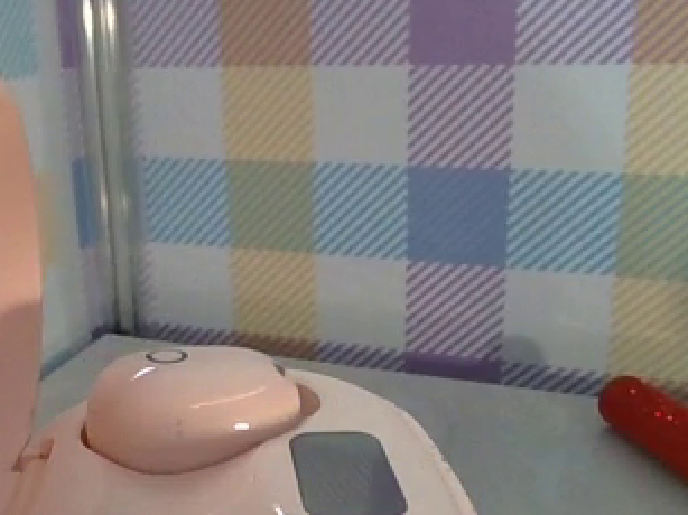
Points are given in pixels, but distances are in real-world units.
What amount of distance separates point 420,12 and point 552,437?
1.186 ft

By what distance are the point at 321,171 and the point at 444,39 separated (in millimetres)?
161

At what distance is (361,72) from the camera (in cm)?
78.4

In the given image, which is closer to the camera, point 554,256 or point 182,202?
point 554,256

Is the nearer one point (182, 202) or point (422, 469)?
point (422, 469)

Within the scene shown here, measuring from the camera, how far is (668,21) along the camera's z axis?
70.8 cm

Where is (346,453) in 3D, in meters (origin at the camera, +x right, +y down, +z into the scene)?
(0.000, 0.017, 0.079)

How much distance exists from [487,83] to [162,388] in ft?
2.329

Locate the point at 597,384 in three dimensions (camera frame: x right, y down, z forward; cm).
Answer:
(21.9, 11.1, 80.4)

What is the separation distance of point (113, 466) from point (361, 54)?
2.399 ft

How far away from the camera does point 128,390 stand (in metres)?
0.079

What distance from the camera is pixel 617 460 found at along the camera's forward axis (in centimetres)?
63.2

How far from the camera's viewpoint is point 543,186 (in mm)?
770

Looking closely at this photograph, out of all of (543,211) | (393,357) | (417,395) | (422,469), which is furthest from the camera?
(393,357)

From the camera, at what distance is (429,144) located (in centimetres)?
78.7

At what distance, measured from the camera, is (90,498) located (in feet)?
0.234

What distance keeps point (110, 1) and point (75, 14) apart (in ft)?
0.118

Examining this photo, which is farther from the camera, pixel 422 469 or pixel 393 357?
pixel 393 357

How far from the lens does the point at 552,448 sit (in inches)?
25.38

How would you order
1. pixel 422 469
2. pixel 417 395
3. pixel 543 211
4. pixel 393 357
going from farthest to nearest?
pixel 393 357 → pixel 543 211 → pixel 417 395 → pixel 422 469

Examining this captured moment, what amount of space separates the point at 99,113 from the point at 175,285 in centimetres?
19.2

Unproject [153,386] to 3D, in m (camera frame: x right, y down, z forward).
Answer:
(-0.018, 0.012, 0.079)

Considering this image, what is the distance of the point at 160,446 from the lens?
0.247 ft
